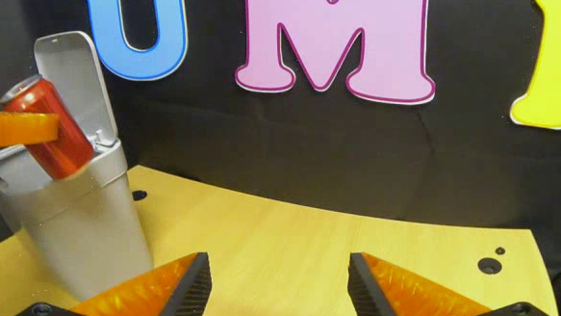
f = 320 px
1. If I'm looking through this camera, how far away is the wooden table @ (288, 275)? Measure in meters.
It's about 0.477m away.
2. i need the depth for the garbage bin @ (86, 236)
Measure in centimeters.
Estimated at 32.8cm.
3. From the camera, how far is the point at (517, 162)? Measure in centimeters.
Estimated at 45.0cm.
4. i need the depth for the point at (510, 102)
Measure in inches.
About 15.7in.
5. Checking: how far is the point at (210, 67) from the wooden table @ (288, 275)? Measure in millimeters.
Estimated: 461mm.
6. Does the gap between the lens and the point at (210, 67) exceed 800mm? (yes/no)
no
